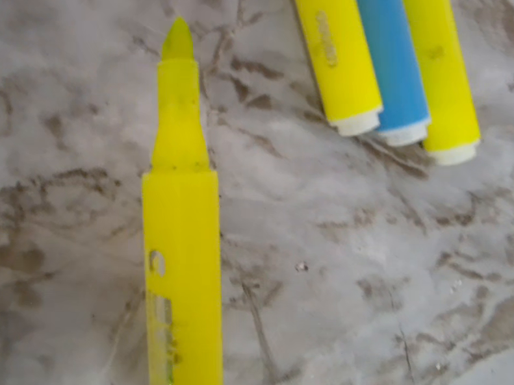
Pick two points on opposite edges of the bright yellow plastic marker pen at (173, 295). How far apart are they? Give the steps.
Physical size ≈ 1.4 cm
Edges: (146, 296), (220, 294)
Apparent size = √((220 − 146)² + (296 − 294)²) = 74 px
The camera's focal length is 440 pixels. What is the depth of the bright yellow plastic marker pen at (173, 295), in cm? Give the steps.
Distance from the camera = focal length × physical size ÷ apparent size = 440 × 1.4 ÷ 74 = 8.3 cm
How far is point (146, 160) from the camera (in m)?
0.12
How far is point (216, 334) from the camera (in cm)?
8.5
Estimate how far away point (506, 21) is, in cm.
15.6
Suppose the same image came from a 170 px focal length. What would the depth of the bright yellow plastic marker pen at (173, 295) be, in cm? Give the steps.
Distance from the camera = focal length × physical size ÷ apparent size = 170 × 1.4 ÷ 74 = 3.2 cm
